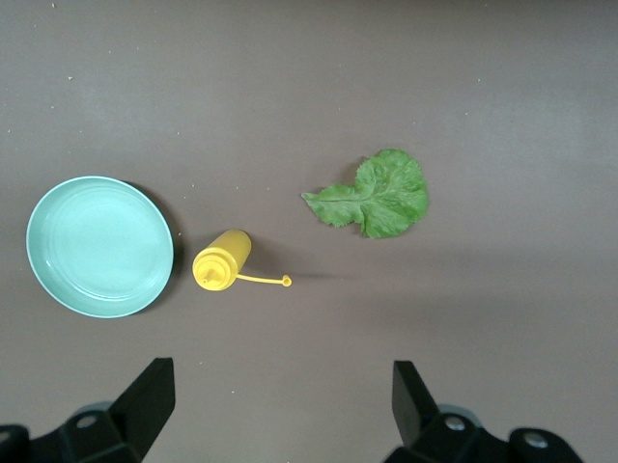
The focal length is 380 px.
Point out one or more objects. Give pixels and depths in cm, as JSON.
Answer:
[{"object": "yellow mustard bottle", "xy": [222, 260], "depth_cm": 38.6}, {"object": "mint-green plate", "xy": [100, 246], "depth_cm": 52.2}]

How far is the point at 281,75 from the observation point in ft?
1.60

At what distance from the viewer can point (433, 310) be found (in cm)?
55.0

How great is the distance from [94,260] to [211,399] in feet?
0.89

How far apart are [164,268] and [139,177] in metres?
0.13

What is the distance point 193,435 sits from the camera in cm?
58.5

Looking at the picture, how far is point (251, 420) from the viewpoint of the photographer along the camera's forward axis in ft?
1.90

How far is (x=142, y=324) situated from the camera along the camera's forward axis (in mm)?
550

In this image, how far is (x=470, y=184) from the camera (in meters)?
0.52

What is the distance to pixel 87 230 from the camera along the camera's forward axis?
20.38 inches

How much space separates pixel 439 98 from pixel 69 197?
0.52m

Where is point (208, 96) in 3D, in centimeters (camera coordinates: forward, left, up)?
(49.3, 13.6, 18.0)

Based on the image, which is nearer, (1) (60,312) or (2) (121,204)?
(2) (121,204)

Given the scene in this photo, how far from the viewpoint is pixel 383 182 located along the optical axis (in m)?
0.51

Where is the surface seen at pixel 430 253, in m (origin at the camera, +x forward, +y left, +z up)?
(0.535, -0.170, -0.029)

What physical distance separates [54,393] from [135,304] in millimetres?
211

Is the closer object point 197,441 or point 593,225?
point 593,225

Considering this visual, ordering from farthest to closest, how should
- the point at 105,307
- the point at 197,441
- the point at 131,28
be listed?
the point at 197,441 → the point at 105,307 → the point at 131,28
